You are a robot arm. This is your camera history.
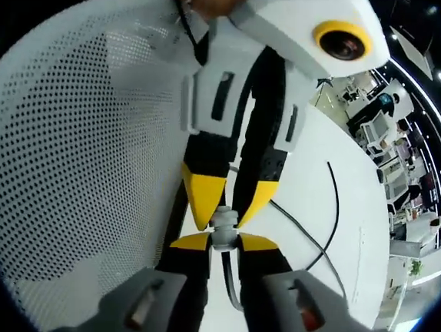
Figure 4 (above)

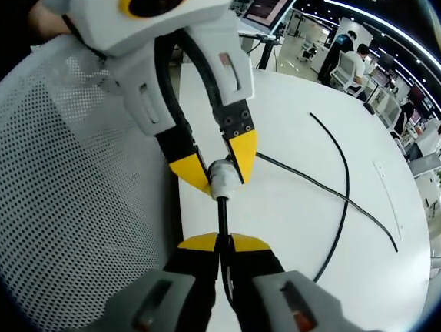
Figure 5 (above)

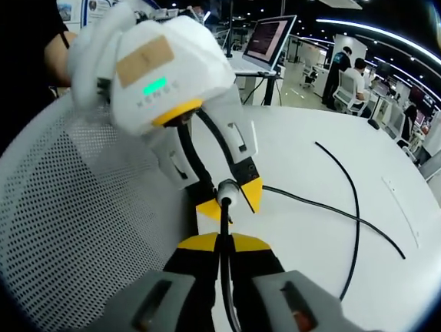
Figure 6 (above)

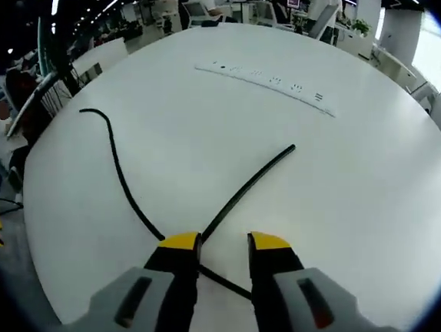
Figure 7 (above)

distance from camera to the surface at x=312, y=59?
33.6 cm
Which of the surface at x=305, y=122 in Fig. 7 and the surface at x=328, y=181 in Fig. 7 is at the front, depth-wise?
The surface at x=328, y=181 in Fig. 7
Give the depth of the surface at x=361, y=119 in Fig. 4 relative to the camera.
250.3 cm
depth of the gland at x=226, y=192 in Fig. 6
13.7 cm
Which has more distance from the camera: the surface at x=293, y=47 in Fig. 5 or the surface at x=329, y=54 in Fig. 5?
The surface at x=293, y=47 in Fig. 5
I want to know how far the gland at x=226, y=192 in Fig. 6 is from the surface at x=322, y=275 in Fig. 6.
22.5 cm
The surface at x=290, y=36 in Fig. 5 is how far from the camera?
382.8 cm
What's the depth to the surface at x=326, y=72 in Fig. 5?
264.6 cm
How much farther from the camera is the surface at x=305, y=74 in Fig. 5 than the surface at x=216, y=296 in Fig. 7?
288.0 cm
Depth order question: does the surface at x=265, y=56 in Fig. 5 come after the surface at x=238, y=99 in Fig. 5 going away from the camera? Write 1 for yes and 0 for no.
1
